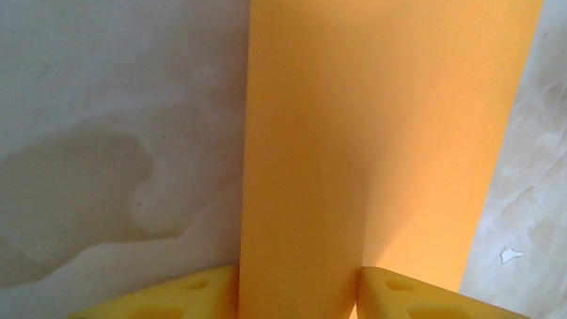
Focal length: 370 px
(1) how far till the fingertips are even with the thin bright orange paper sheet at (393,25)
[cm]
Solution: 1.9 cm
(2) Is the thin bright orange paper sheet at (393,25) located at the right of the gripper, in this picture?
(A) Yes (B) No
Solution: (A) Yes
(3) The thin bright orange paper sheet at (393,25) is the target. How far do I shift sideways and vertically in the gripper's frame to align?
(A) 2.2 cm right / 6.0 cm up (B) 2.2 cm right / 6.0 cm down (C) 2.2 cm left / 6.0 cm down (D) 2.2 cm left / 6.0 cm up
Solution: (A) 2.2 cm right / 6.0 cm up
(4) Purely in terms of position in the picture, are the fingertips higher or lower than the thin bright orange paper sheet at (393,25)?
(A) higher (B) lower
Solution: (B) lower
